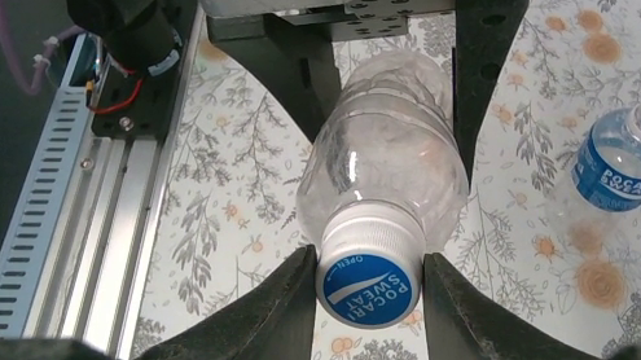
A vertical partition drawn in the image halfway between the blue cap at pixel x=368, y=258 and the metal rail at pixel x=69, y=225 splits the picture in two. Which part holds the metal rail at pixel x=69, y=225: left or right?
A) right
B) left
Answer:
B
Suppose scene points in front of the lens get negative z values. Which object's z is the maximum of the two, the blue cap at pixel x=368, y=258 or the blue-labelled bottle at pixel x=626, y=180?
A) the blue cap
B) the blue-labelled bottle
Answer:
A
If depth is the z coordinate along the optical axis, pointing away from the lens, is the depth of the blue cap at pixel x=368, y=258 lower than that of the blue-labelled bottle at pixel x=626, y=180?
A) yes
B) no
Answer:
A
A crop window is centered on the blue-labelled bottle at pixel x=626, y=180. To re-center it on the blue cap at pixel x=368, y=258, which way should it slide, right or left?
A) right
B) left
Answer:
B
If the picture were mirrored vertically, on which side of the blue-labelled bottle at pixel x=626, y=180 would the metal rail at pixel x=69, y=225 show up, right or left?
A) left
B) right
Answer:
A
